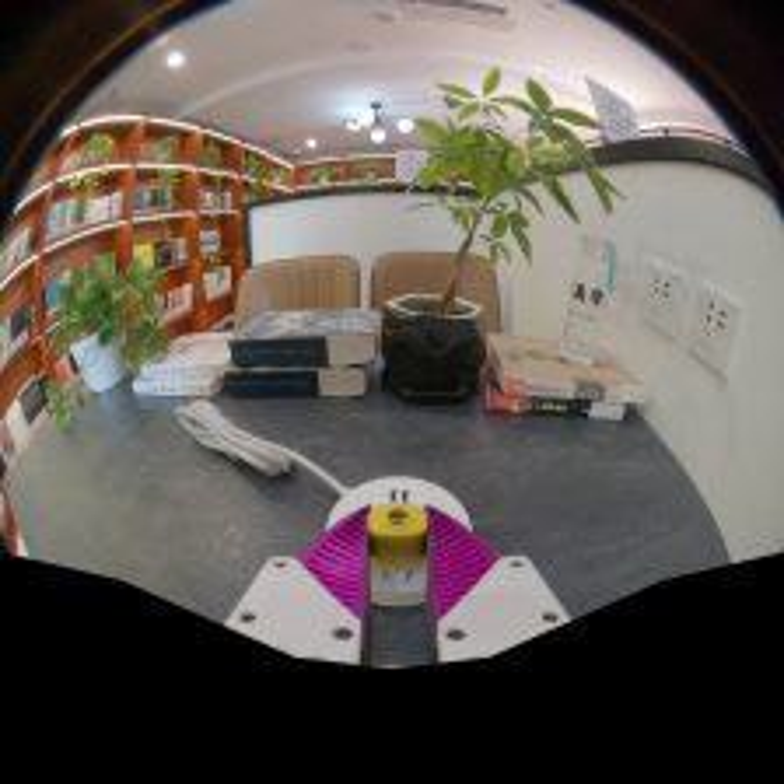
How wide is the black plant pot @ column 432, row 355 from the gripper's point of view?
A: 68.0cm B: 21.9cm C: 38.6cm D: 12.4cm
D
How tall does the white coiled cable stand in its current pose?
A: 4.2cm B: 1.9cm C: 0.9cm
A
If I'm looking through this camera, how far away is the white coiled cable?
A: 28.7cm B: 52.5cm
A
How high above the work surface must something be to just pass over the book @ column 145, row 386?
2.5cm
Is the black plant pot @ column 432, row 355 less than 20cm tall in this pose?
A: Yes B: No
A
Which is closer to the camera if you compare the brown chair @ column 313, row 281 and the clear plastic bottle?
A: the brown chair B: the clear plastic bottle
B
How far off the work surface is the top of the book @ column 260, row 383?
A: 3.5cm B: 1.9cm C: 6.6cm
A
